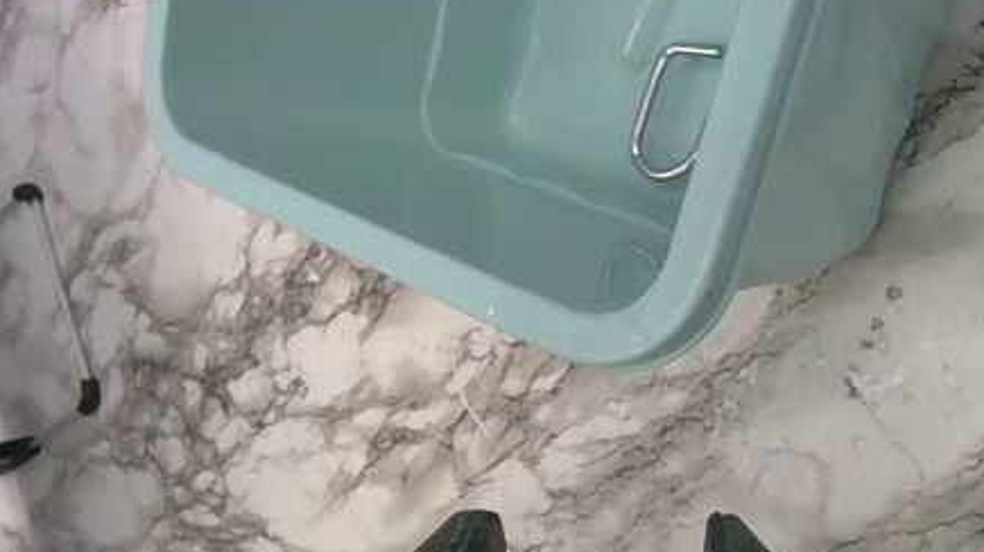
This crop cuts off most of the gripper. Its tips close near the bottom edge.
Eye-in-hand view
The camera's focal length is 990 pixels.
What is the Euclidean distance from the gripper fingertips to the teal tub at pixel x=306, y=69?
Options: 1012 mm | 248 mm | 501 mm
Answer:
248 mm
